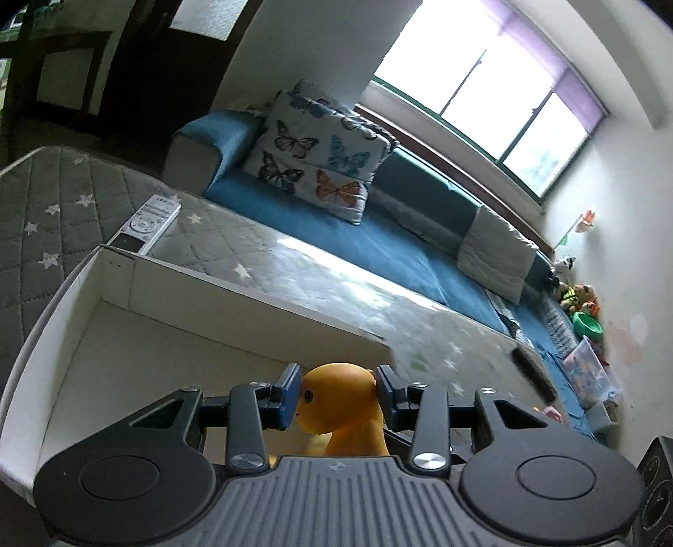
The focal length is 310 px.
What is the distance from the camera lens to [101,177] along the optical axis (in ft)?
1.12

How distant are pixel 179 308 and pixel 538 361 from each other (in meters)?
0.75

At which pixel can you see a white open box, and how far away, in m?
(236, 290), 0.240 m

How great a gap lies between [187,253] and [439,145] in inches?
92.62

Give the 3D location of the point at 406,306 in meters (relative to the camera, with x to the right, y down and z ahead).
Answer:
(0.112, 0.017, 0.508)

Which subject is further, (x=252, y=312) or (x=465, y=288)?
(x=465, y=288)

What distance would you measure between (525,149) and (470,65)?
3.047ft

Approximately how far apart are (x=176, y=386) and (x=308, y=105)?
4.655 feet

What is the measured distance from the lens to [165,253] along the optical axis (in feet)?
1.05

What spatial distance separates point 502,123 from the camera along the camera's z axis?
2142 mm

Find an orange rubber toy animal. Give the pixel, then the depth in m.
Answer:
[340,404], 0.139 m

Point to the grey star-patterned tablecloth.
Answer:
[50,210]

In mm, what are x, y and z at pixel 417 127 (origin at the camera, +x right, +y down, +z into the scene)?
(598, -1286, 2087)

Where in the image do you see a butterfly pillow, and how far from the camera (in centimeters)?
[316, 155], 134.6 centimeters

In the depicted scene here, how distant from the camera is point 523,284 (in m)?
1.90

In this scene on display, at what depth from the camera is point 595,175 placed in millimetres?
1931

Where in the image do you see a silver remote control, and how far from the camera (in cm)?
(145,224), 31.0 cm

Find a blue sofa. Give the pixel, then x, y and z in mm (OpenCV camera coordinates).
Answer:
(403, 248), at (326, -240, 1548)

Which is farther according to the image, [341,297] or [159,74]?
[159,74]

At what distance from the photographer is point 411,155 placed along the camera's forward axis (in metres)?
1.73

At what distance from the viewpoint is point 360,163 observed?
4.616ft

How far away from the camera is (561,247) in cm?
217.6

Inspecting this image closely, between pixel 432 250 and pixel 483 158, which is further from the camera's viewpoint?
pixel 483 158
